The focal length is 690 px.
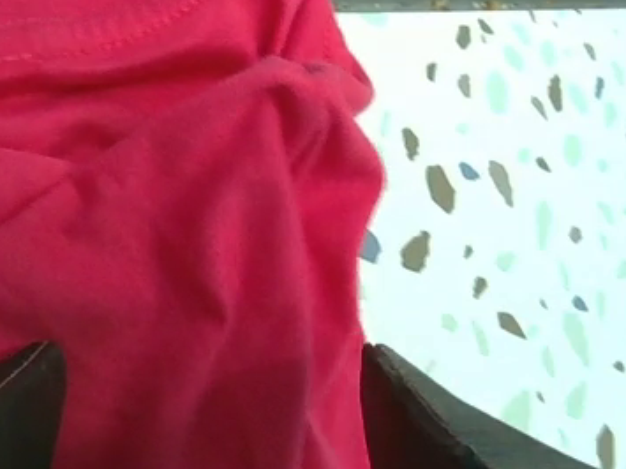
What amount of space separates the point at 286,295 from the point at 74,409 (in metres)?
0.05

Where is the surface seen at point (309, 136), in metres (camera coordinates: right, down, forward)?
(-0.001, -0.022, 0.159)

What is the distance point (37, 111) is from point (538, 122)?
0.766ft

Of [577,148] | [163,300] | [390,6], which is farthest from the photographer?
[577,148]

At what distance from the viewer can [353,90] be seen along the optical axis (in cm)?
17.7

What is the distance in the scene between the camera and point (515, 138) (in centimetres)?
30.3

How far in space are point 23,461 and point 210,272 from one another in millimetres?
54

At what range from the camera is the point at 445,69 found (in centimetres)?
27.9

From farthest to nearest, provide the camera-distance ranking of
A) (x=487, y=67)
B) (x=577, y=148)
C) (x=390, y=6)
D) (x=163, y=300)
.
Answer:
(x=577, y=148), (x=487, y=67), (x=390, y=6), (x=163, y=300)

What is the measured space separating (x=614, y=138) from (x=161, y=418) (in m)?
0.30

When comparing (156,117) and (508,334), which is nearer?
(156,117)

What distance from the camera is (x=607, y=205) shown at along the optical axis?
345 mm

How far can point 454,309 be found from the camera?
0.826 feet

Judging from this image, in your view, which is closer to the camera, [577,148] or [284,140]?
[284,140]

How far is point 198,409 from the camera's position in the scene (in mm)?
150

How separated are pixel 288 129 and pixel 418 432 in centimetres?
7.9

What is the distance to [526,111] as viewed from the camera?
0.31m

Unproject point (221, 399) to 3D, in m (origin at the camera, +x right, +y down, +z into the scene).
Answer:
(-0.021, 0.037, 0.152)

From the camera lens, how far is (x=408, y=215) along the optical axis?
0.806 ft

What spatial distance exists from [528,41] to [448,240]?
125 mm

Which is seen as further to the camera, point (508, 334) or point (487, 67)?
point (487, 67)

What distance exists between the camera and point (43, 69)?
0.15m

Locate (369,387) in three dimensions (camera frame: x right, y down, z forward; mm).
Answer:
(11, 30, 137)
